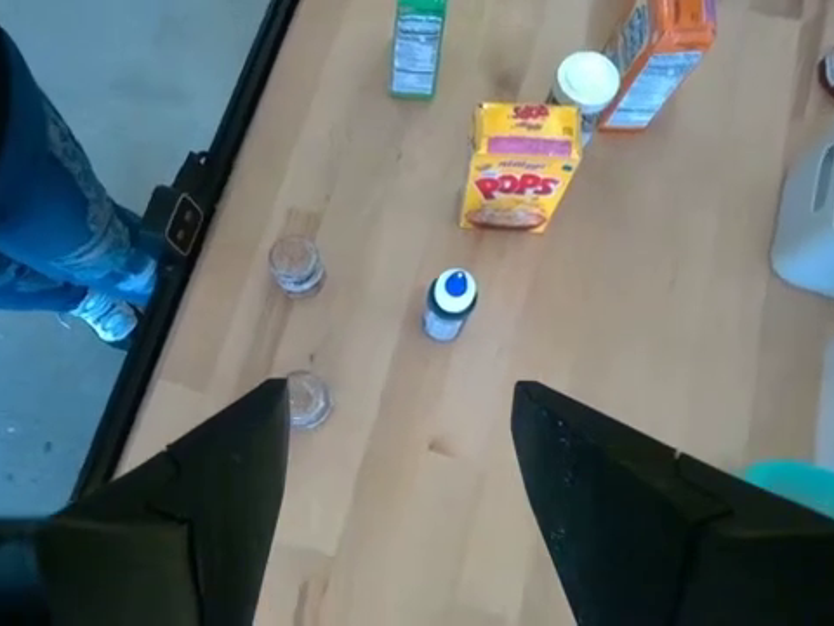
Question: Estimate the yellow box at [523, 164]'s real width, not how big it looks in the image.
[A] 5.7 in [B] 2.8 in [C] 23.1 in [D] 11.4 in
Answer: [B]

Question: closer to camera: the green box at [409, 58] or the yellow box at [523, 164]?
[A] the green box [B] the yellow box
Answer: [B]

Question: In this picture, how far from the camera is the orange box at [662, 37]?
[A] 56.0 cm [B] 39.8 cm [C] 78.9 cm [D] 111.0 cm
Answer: [B]

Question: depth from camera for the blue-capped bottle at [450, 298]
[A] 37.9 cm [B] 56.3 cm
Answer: [A]

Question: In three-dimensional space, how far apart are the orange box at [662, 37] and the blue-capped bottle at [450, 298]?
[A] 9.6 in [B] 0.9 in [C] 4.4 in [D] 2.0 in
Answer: [A]

